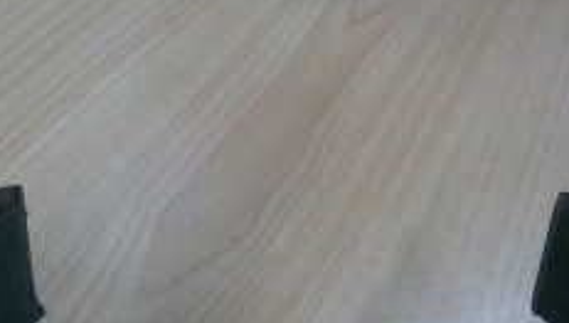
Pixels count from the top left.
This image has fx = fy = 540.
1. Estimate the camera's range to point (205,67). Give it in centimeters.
About 17.5 centimeters.
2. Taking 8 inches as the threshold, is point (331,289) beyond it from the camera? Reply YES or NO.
NO
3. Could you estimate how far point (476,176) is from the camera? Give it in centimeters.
About 16.5 centimeters from the camera.
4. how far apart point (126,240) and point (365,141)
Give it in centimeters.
It comes to 7.7 centimeters.
